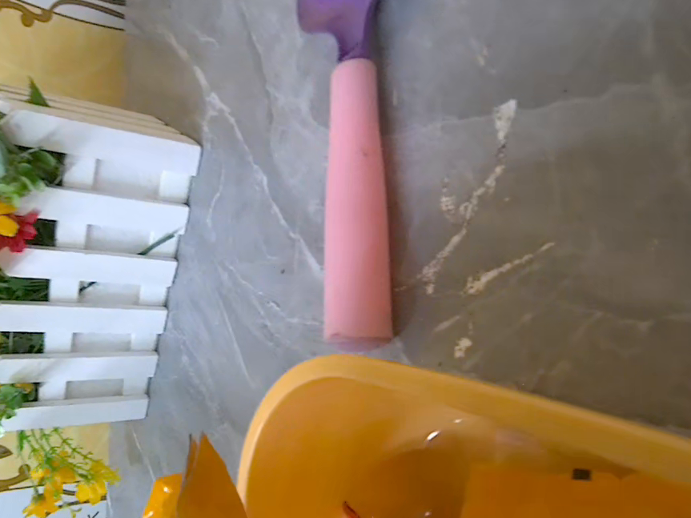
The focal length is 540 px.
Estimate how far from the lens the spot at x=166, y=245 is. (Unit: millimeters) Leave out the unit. 358
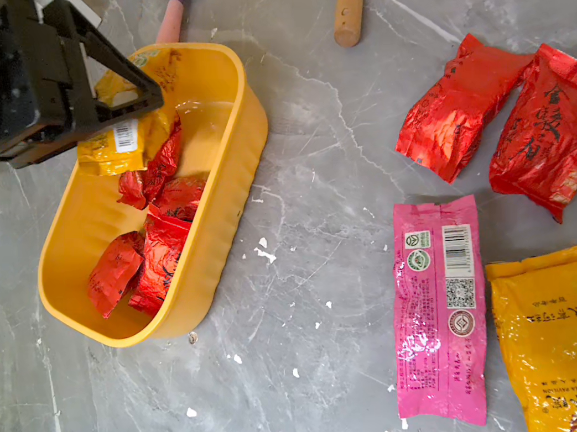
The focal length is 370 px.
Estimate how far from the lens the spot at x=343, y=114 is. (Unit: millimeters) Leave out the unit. 336
